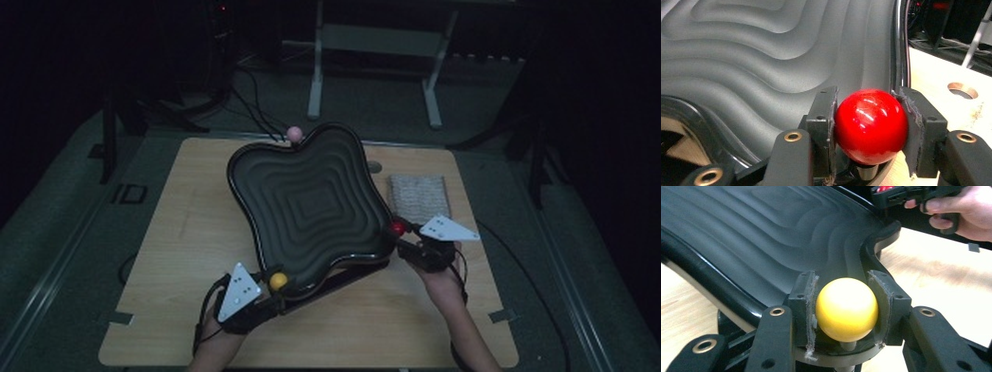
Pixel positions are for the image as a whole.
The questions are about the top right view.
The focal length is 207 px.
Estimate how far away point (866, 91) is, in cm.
9.6
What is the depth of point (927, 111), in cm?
8.0
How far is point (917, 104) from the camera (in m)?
0.086
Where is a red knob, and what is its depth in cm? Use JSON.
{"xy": [871, 125], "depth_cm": 8.3}
